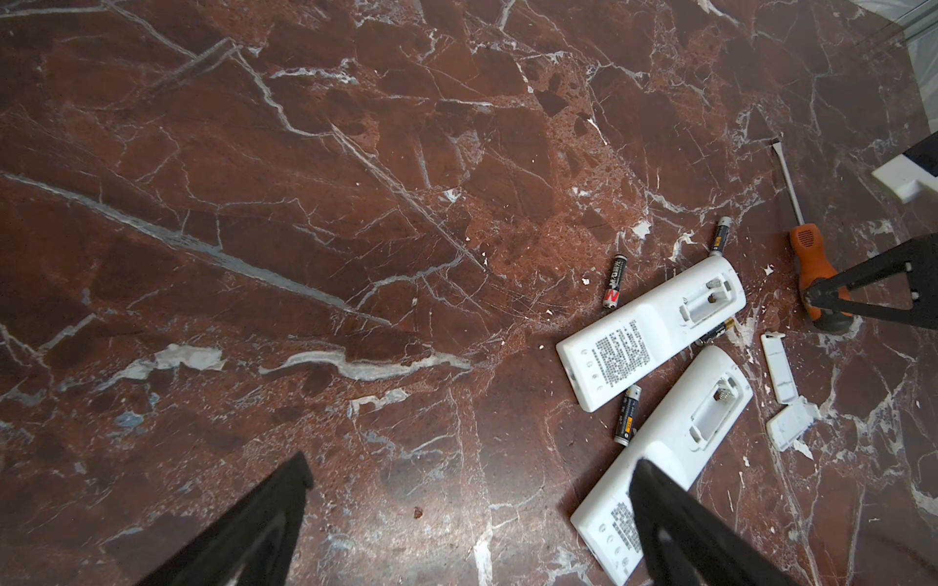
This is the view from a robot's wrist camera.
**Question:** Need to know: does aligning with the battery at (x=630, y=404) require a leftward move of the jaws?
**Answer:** nope

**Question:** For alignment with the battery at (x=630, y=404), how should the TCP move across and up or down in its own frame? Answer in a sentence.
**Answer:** It's 125 millimetres to the right and 94 millimetres down in the gripper's frame.

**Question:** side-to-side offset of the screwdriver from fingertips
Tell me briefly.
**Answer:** Just about 366 millimetres to the right.

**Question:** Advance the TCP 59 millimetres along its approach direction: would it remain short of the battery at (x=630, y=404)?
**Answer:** yep

